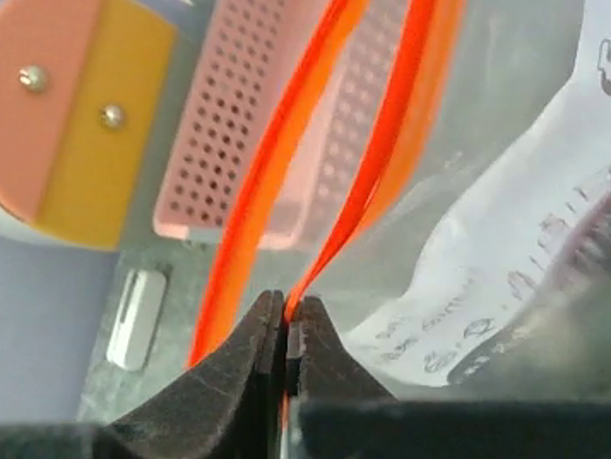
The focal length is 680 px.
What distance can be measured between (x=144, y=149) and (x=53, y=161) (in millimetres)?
86

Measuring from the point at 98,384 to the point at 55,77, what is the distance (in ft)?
1.211

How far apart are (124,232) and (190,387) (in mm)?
536

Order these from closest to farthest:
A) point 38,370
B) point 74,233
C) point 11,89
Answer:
point 11,89, point 74,233, point 38,370

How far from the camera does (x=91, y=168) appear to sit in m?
0.579

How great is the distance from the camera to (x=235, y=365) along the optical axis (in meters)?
0.100

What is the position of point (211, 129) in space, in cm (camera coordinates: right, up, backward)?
(-8.5, 9.1, -61.4)

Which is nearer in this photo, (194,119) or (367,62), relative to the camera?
(367,62)

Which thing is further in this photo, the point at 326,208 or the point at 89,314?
the point at 89,314

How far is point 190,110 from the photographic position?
0.601 meters

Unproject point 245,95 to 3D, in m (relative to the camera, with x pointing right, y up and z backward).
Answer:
(-0.056, 0.126, -0.633)

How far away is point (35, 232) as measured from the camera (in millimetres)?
569

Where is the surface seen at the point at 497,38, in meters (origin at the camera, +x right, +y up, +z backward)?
(0.132, 0.132, -0.459)

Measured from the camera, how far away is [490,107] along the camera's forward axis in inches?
17.60

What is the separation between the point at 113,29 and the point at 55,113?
0.096 m

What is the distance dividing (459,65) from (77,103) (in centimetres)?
31.5

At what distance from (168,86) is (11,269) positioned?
312 millimetres

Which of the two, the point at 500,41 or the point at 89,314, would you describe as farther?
the point at 89,314

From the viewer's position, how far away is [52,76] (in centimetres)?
55.0

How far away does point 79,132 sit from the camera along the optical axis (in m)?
0.570

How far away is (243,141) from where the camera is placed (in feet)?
2.078

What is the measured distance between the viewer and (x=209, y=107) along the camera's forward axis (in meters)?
0.612

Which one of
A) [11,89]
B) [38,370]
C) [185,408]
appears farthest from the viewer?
[38,370]
